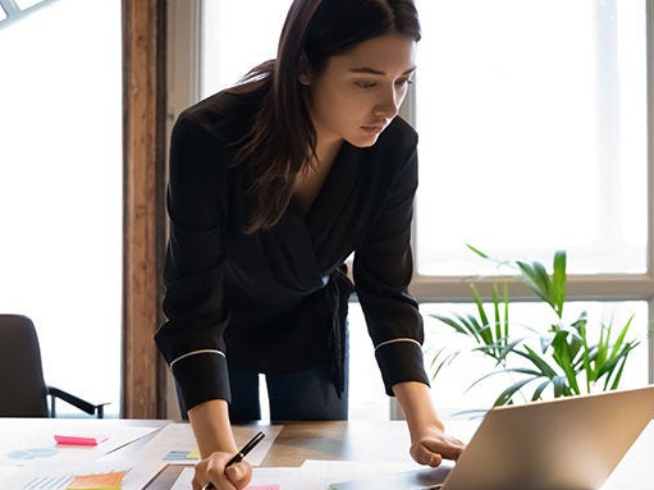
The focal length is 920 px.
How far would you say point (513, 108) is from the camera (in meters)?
3.48

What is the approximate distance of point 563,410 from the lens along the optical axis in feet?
3.38

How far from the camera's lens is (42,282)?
3659 mm

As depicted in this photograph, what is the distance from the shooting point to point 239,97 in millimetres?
1476

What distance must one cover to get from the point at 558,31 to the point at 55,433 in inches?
101

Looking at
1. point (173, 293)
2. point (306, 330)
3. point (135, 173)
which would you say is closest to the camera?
point (173, 293)

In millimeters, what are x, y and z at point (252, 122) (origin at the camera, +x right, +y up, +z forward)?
(-117, 195, 1456)

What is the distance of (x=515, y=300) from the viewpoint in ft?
11.1

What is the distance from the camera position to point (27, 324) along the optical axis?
8.14 ft

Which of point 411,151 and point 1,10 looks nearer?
point 411,151

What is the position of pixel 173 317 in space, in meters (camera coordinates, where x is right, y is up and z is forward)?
(-0.23, -0.11, 1.41)

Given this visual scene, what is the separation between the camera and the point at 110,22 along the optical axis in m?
3.58

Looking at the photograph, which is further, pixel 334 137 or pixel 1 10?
pixel 1 10

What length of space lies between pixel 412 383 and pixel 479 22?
2285mm

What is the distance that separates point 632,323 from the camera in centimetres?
343

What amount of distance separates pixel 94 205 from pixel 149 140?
410 millimetres

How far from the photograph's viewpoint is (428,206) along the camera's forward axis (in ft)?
11.4

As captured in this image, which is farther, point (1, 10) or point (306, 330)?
point (1, 10)

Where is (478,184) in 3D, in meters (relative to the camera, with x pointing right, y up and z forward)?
(0.58, 0.23, 3.49)

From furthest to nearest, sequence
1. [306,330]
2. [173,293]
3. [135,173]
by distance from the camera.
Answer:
[135,173], [306,330], [173,293]

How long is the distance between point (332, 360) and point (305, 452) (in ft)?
1.21

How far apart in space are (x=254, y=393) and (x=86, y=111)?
2107 millimetres

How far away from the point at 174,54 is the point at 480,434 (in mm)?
2711
